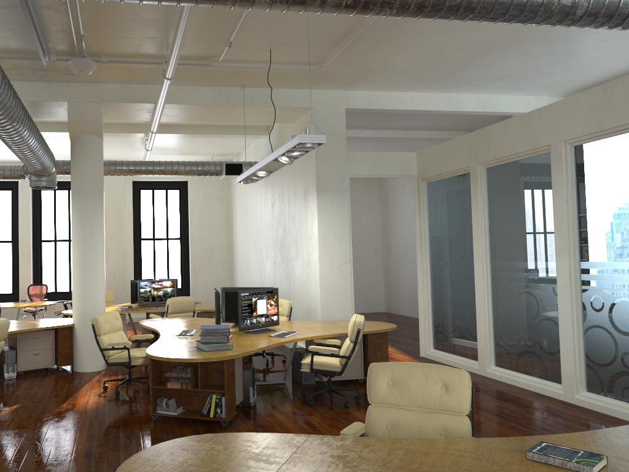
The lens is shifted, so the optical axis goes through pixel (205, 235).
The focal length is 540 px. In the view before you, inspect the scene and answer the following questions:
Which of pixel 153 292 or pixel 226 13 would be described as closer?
pixel 226 13

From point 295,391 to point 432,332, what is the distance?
3.26 m

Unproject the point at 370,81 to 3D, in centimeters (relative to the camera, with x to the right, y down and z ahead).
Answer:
(260, -243, 858)

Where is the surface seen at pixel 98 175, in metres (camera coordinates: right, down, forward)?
(-1.70, -0.96, 8.65)

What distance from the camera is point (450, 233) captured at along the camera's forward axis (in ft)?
27.5

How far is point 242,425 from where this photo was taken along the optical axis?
5553mm

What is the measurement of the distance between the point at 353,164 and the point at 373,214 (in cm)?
788

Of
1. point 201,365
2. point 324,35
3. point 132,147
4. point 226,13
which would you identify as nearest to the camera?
point 201,365

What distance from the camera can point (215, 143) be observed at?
12938 mm

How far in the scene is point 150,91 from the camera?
27.8 ft

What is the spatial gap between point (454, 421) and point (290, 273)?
7.01 m

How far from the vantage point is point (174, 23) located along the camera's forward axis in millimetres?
6321

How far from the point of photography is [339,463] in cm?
253

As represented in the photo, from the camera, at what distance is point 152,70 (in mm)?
7883

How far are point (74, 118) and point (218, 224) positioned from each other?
25.5 ft

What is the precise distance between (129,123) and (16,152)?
3.28 m

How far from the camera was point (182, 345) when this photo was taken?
6.10m

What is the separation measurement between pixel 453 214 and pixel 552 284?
211cm

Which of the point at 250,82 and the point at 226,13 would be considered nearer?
the point at 226,13

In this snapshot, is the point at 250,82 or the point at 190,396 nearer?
the point at 190,396

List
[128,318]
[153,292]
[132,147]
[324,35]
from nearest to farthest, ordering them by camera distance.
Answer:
[324,35], [153,292], [132,147], [128,318]

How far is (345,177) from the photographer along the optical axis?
894cm

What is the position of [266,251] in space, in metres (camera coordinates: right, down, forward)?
(1.33, 0.33, 11.82)
